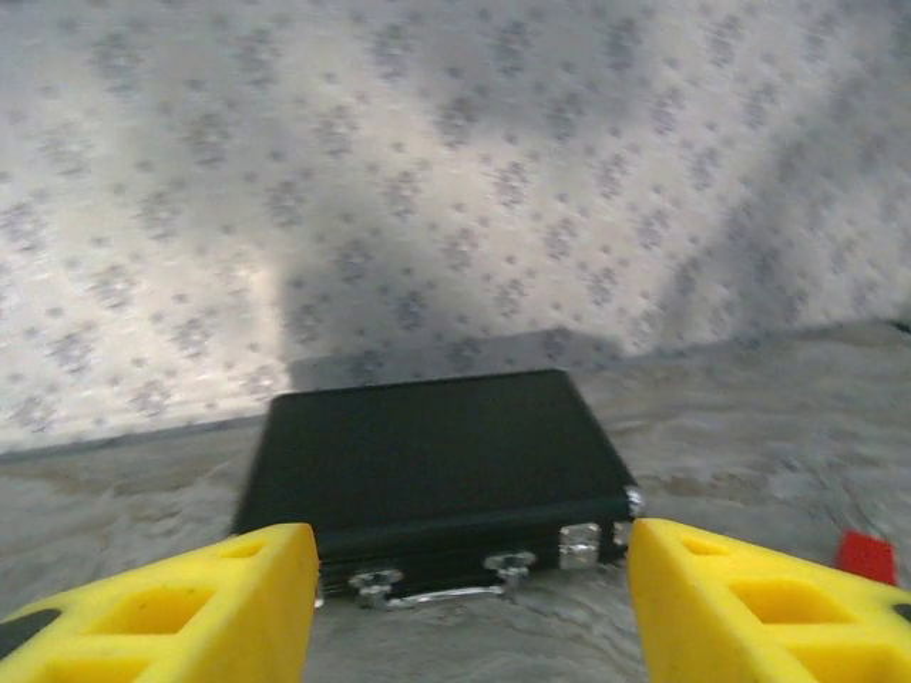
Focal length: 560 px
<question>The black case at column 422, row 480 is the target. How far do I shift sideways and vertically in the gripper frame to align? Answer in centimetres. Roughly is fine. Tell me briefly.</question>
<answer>Move 4 cm to the left and 21 cm down.</answer>
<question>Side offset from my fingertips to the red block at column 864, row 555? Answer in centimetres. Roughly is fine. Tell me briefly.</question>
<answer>Should be 28 cm to the right.</answer>
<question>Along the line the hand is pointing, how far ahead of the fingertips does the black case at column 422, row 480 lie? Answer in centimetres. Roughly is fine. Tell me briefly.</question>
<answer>Roughly 27 cm ahead of the tips.</answer>
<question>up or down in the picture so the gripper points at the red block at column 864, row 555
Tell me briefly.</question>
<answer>I'd say down.</answer>
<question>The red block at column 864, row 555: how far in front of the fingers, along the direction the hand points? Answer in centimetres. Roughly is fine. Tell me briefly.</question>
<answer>22 cm or so.</answer>
